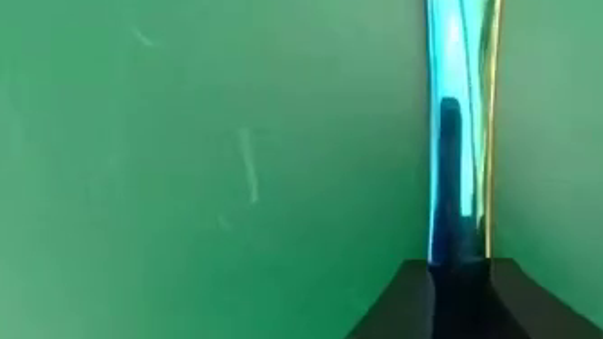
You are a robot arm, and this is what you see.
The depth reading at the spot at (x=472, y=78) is 85 millimeters.
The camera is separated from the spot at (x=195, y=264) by 92 millimeters.
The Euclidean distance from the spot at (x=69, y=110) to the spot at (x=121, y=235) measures 20 millimeters.
